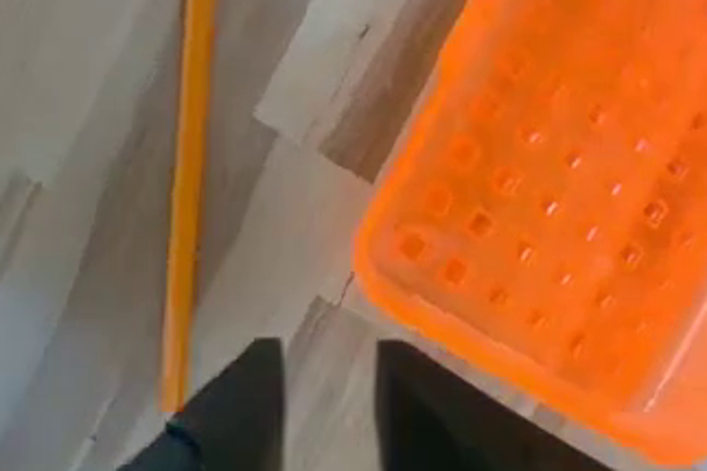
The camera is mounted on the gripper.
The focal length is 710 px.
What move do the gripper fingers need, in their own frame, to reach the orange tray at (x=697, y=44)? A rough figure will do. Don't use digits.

five inches to the right, two inches up and six inches forward

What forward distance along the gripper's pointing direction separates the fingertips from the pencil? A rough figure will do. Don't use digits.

five inches

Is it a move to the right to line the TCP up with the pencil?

no

